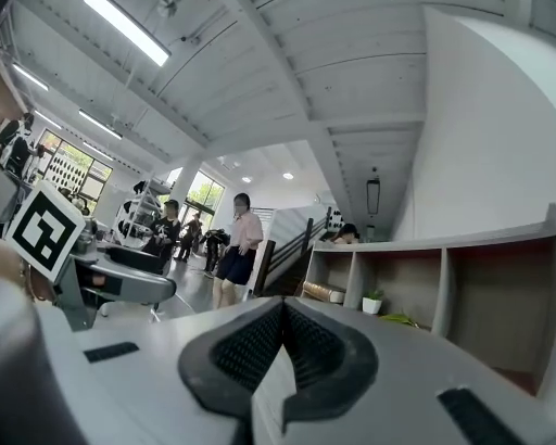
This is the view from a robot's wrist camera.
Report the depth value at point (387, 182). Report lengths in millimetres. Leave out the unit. 2456
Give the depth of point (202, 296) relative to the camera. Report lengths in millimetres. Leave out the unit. 2918
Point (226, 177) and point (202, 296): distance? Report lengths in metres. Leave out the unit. 3.460
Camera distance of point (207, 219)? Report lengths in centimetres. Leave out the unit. 498.4
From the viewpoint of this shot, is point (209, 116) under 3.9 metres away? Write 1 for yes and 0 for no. 1
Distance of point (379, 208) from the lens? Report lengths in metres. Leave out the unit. 3.351
